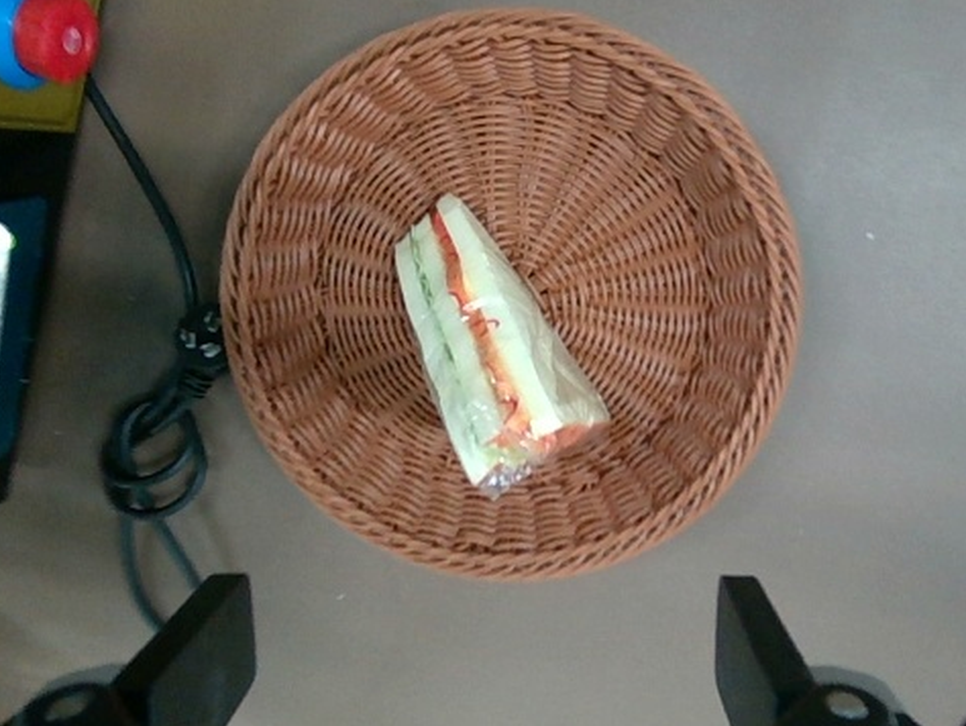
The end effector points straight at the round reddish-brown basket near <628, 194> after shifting 5.6 centimeters to the right and 8.2 centimeters up.
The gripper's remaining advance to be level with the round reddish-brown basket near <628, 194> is 27.6 centimeters.
